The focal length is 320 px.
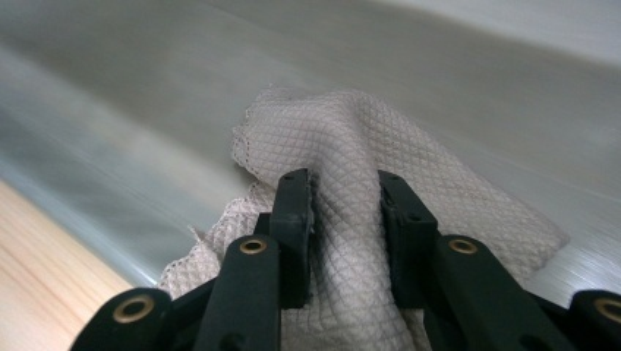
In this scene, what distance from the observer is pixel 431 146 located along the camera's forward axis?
6.37 inches

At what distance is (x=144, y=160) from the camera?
17.9 cm

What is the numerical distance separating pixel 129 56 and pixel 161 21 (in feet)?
0.109

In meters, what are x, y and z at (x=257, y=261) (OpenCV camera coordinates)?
(-0.011, 0.018, 0.068)

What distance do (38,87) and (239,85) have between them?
129 millimetres

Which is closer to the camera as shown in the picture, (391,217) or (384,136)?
(391,217)

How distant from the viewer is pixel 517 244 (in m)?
0.115

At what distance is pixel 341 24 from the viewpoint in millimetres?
210

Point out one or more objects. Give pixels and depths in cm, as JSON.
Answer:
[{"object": "beige waffle cloth", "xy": [454, 212], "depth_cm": 13.3}]

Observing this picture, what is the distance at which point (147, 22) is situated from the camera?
218 millimetres

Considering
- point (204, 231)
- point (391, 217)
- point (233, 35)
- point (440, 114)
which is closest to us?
point (391, 217)

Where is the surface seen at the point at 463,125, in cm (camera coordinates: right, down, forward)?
(8.6, -2.8, 17.8)

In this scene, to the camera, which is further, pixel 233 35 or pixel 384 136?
pixel 233 35

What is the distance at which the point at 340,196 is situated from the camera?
3.73 inches

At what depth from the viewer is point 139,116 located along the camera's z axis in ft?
0.632

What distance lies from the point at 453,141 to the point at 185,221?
0.489ft

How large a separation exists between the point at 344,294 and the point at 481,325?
0.110 feet

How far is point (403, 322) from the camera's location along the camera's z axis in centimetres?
7.8
